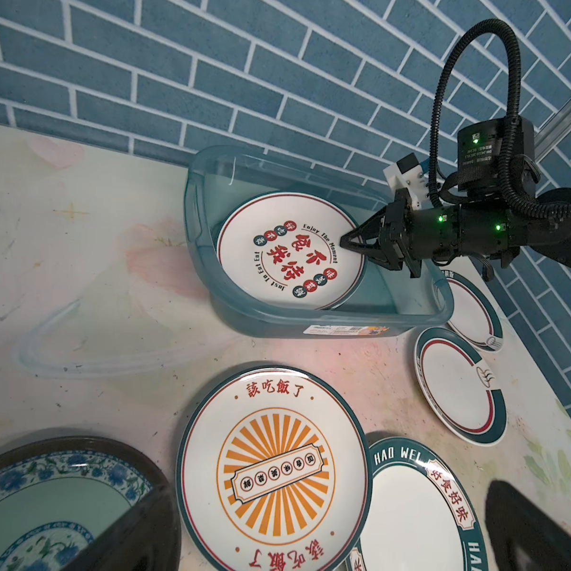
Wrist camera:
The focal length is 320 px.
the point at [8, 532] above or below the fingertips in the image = Below
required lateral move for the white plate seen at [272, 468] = Left
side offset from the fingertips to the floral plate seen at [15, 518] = 210 millimeters left
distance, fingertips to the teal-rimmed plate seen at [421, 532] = 327 millimeters
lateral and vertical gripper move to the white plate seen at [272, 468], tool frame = 56 millimeters left / 180 millimeters down
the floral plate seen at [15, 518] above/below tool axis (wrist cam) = 125 millimeters down
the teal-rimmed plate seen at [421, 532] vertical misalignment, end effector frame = 276 millimeters down
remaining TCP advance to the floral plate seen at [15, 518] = 67 millimeters
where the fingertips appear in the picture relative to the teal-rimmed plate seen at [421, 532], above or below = Above
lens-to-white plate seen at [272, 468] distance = 306 millimeters
